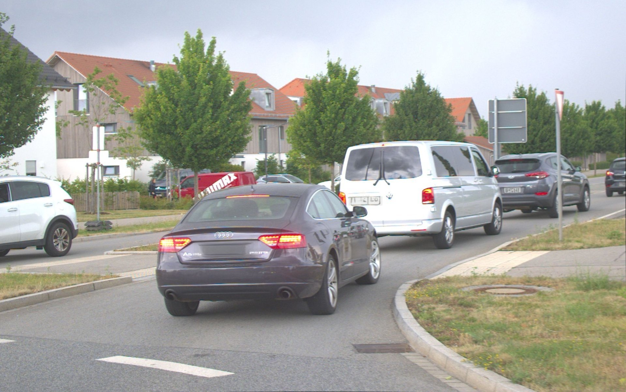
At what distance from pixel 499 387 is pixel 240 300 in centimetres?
398

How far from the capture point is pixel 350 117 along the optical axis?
51542mm

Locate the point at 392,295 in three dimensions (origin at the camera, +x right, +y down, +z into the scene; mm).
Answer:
(995, 1250, 13575)

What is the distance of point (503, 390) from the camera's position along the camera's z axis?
7.54 m

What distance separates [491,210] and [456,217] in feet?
6.87

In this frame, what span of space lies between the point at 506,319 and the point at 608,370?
2690mm

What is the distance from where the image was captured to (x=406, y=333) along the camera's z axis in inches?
414

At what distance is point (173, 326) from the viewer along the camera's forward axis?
38.2 ft

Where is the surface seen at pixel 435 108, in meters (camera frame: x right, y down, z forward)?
(6.94, -4.60, 62.42)

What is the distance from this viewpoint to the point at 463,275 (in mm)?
15226

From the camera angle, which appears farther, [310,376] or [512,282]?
[512,282]

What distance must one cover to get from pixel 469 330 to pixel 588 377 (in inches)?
98.0

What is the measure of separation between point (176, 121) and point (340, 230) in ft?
94.8

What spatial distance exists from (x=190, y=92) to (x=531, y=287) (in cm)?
2884

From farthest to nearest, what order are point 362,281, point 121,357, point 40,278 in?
point 40,278
point 362,281
point 121,357

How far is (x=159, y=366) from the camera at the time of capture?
9.02 m

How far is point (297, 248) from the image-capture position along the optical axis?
11011mm

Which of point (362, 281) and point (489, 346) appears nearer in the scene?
point (489, 346)

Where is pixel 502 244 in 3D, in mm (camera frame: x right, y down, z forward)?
(3578, 964, 20863)

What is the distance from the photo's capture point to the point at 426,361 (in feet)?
29.9

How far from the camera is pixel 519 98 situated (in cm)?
7228

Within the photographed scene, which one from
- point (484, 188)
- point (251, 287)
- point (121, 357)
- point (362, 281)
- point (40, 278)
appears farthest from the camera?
point (484, 188)

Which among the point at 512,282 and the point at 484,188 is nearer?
the point at 512,282
